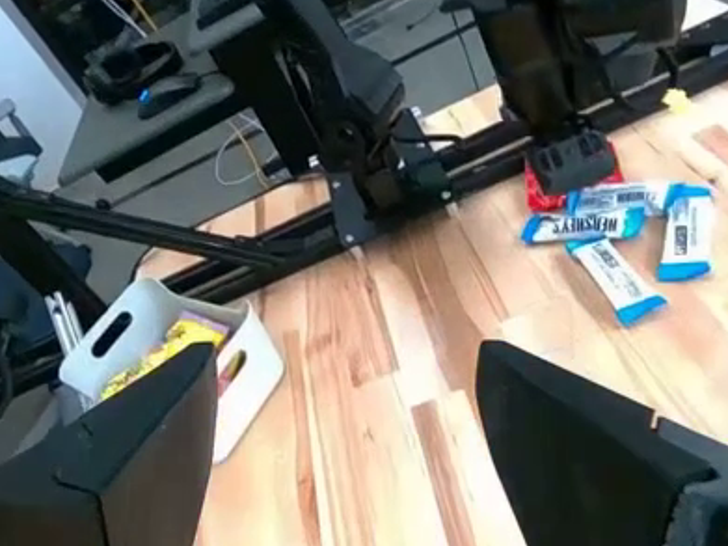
Are the camera and the surface at <466, 489> separated by more than 810 mm?
no
Guess how far the surface at <537, 517> is from the lens. Report lengths in mm.
89 mm
When you look at this photo, can you tell me which of the two, the surface at <365, 125> or the surface at <468, 159>, is positioned farther away from the camera that took it?
the surface at <468, 159>
